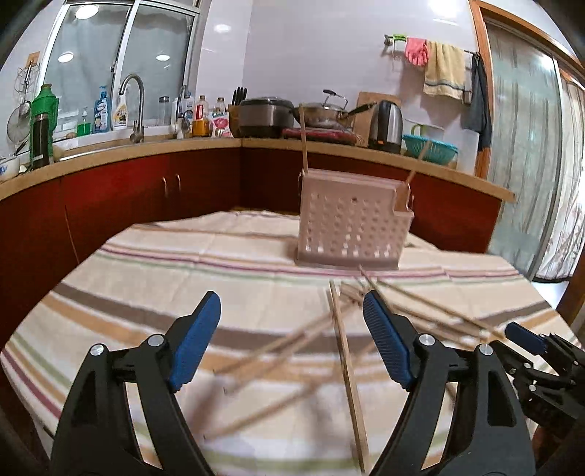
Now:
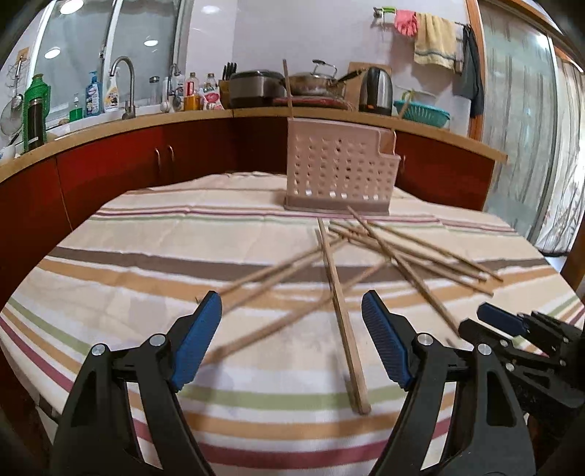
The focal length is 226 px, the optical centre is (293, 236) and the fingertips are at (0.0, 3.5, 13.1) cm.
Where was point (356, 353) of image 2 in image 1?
[362, 422]
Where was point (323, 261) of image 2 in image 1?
[334, 330]
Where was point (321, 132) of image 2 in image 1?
[336, 190]
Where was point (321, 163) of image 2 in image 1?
[335, 221]
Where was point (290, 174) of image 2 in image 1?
[302, 230]
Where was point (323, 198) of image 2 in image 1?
[335, 256]
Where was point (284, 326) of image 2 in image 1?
[298, 401]
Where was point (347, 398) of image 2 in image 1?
[352, 462]
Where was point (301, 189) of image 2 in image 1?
[313, 246]
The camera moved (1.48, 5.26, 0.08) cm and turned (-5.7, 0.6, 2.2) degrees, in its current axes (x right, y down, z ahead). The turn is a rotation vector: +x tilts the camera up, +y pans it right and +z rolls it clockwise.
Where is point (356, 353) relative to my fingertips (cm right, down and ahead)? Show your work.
Match in image 1: (362, 422)
Lens distortion: too large to triangulate
Estimated depth ≈ 14.8 cm
Right of the camera ≈ 4.8 cm
Down from the camera ≈ 8.7 cm
Offset = (right, down, depth) − fingertips = (4.8, 8.7, 14.8) − (0.0, 3.5, 13.1) = (4.8, 5.2, 1.7) cm
If I closed now, would that point be between the fingertips? no
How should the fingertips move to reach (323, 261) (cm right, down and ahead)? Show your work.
Match in image 1: (334, 330)
Lens distortion: too large to triangulate
Estimated depth ≈ 24.9 cm
Right of the camera = (x − centre x) × depth / focal length = (323 − 293) × 24.9 / 226 = 3.3 cm
Down from the camera = (y − centre y) × depth / focal length = (261 − 236) × 24.9 / 226 = 2.8 cm
Offset = (right, down, depth) − fingertips = (3.3, 2.8, 24.9) − (0.0, 3.5, 13.1) = (3.3, -0.7, 11.8) cm
If I closed now, would that point be between the fingertips? no
